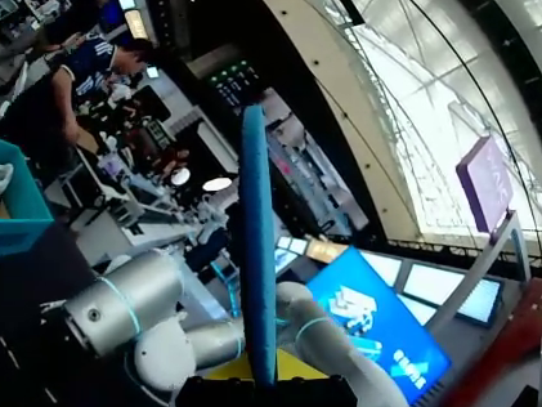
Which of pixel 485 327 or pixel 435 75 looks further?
pixel 435 75

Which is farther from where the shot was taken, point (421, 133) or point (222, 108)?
point (222, 108)

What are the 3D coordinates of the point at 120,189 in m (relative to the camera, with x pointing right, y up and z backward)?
(-1.288, 0.156, -2.095)

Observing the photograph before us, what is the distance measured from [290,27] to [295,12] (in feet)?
1.262

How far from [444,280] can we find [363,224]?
3.522 m

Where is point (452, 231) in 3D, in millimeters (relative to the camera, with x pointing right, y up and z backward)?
(3645, -418, -4591)

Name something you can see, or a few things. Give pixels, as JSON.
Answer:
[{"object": "insole", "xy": [255, 305]}]

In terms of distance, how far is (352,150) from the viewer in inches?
226.68

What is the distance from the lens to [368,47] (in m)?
4.333

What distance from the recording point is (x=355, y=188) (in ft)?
20.398

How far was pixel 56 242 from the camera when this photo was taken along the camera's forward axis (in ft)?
2.358

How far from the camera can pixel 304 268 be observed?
5.991 meters

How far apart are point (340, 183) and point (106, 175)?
5.236 m

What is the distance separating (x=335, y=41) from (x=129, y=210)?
4.769 m

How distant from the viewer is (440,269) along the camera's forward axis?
305.1 cm

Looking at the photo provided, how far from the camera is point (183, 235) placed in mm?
4314

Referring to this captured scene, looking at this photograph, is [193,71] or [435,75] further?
[193,71]

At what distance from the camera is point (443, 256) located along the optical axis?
4334mm
